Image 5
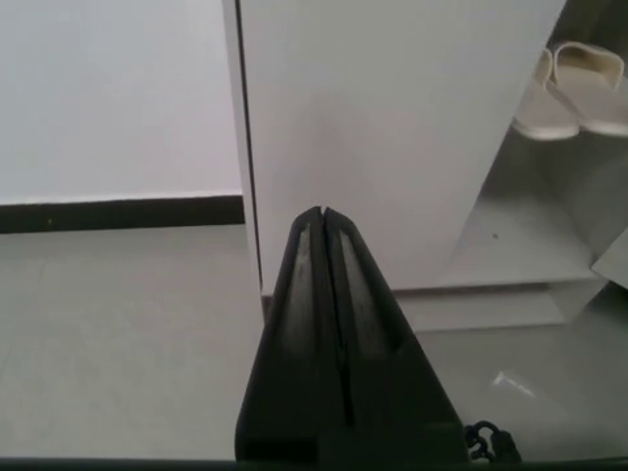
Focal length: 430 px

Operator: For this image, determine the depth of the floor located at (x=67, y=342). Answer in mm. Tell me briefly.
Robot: The floor located at (x=67, y=342) sits 586 mm from the camera.
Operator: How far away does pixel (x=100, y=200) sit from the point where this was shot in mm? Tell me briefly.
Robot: Pixel (x=100, y=200) lies at roughly 662 mm from the camera.
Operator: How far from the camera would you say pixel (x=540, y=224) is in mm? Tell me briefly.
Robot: The z-distance from the camera to pixel (x=540, y=224) is 596 mm.
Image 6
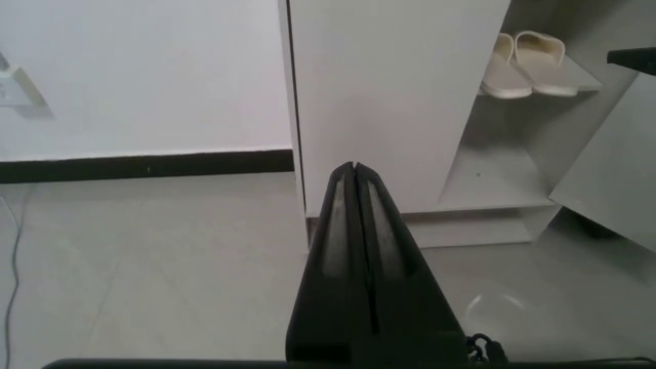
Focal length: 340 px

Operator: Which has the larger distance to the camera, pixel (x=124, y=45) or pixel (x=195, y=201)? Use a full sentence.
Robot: Of pixel (x=124, y=45) and pixel (x=195, y=201), the one farther from the camera is pixel (x=195, y=201).
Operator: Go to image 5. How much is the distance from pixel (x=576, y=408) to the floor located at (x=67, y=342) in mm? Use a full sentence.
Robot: Pixel (x=576, y=408) and the floor located at (x=67, y=342) sit about 705 mm from each other.
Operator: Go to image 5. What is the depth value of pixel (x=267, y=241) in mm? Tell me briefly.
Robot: Pixel (x=267, y=241) has a depth from the camera of 433 mm.
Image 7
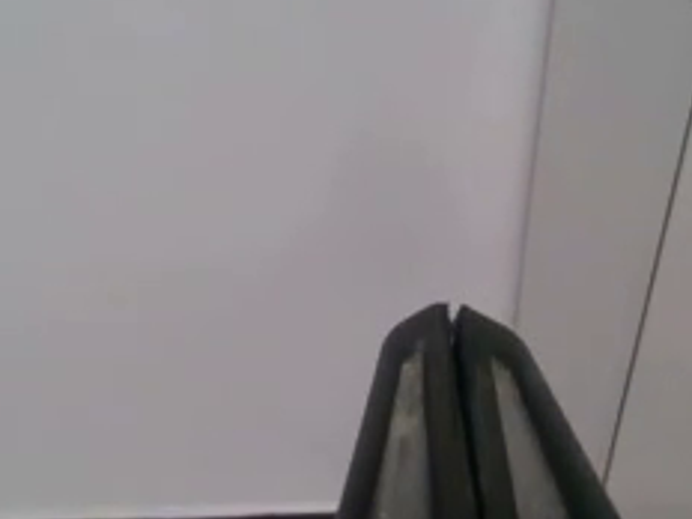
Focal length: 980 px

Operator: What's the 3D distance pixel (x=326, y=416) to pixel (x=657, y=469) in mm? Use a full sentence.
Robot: Pixel (x=657, y=469) lies at a distance from pixel (x=326, y=416) of about 363 mm.
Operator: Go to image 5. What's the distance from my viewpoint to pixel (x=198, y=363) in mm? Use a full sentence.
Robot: From where the picture was taken, pixel (x=198, y=363) is about 582 mm away.
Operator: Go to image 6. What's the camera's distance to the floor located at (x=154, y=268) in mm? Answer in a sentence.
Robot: The distance between the camera and the floor located at (x=154, y=268) comes out to 629 mm.
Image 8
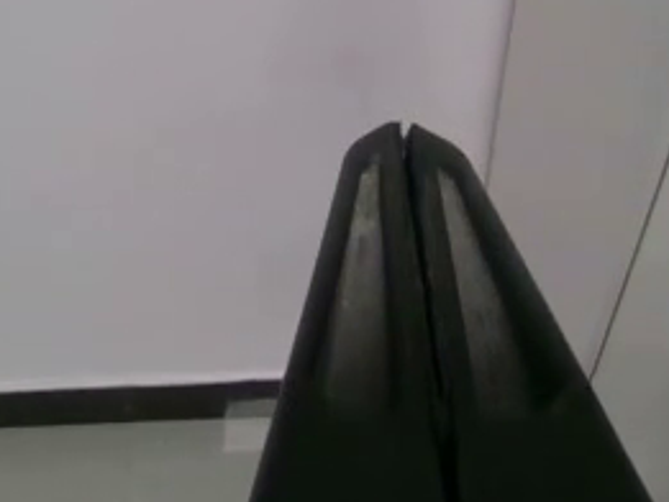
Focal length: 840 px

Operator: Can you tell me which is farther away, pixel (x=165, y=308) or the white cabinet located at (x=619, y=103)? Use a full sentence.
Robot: Between pixel (x=165, y=308) and the white cabinet located at (x=619, y=103), the object deeper in the scene is pixel (x=165, y=308).
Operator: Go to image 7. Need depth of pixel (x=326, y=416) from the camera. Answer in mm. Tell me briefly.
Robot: The depth of pixel (x=326, y=416) is 860 mm.
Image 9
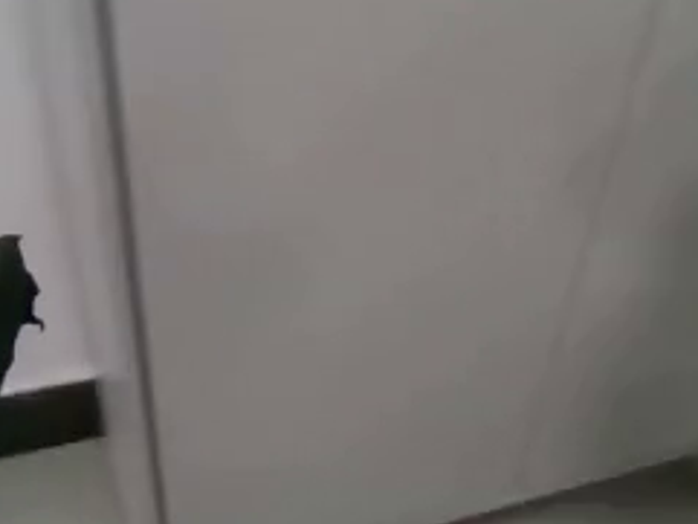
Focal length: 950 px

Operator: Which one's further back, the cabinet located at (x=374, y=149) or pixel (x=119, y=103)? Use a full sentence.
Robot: Between the cabinet located at (x=374, y=149) and pixel (x=119, y=103), the greater distance from the camera belongs to the cabinet located at (x=374, y=149).
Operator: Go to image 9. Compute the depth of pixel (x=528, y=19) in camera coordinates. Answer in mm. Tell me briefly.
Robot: Pixel (x=528, y=19) lies at roughly 372 mm from the camera.
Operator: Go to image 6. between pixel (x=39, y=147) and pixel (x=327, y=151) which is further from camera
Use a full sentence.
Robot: Looking at pixel (x=39, y=147) and pixel (x=327, y=151), the one further back is pixel (x=39, y=147).
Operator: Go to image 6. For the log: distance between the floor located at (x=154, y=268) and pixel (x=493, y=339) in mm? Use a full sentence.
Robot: distance from the floor located at (x=154, y=268) to pixel (x=493, y=339) is roughly 615 mm
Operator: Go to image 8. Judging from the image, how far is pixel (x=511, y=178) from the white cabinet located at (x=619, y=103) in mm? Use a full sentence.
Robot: The distance of pixel (x=511, y=178) from the white cabinet located at (x=619, y=103) is about 218 mm.
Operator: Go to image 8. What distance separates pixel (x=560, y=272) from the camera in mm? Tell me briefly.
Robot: Pixel (x=560, y=272) appears at a camera distance of 511 mm.
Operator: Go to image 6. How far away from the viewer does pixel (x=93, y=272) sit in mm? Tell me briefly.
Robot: Measured from the camera, pixel (x=93, y=272) is 625 mm away.
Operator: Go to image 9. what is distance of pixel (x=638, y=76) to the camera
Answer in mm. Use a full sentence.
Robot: As far as I can tell, pixel (x=638, y=76) is 413 mm from the camera.
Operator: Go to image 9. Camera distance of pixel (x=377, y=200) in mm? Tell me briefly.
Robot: Pixel (x=377, y=200) appears at a camera distance of 399 mm.
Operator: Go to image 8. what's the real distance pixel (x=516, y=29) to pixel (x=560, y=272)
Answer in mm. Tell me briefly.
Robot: Pixel (x=516, y=29) and pixel (x=560, y=272) are 176 mm apart.
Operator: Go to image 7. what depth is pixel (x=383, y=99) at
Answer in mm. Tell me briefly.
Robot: The depth of pixel (x=383, y=99) is 696 mm.
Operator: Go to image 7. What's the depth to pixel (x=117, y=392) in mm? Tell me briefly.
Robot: The depth of pixel (x=117, y=392) is 833 mm.
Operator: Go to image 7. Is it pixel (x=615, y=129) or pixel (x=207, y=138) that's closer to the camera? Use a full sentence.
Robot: Comparing how far pixel (x=615, y=129) and pixel (x=207, y=138) are from the camera, the nearer is pixel (x=615, y=129).
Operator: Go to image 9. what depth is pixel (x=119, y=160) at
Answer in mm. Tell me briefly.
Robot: Pixel (x=119, y=160) sits 333 mm from the camera.
